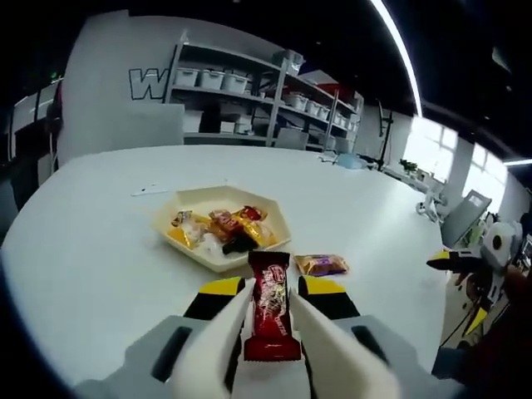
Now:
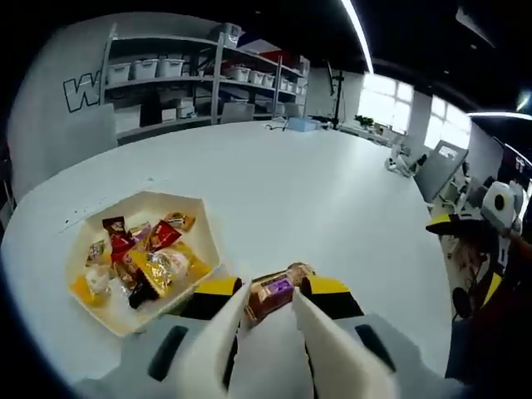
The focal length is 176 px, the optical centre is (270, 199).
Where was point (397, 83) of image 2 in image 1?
[443, 128]
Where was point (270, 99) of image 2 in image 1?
[323, 131]
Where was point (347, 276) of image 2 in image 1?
[366, 272]
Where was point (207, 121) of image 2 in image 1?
[262, 142]
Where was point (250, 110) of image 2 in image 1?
[304, 139]
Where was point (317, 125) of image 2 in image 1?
[364, 164]
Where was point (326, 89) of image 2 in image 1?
[376, 129]
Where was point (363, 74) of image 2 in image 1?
[412, 117]
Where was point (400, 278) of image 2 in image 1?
[404, 285]
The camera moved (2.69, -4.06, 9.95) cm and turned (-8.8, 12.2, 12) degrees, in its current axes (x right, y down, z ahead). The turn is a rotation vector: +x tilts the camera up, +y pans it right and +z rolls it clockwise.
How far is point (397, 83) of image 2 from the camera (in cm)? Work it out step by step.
Match in image 1: (443, 128)
Lens distortion: too large to triangulate
Estimated depth ≈ 316.4 cm
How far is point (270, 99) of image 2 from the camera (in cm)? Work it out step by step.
Match in image 1: (323, 131)
Lens distortion: too large to triangulate
Estimated depth ≈ 347.0 cm
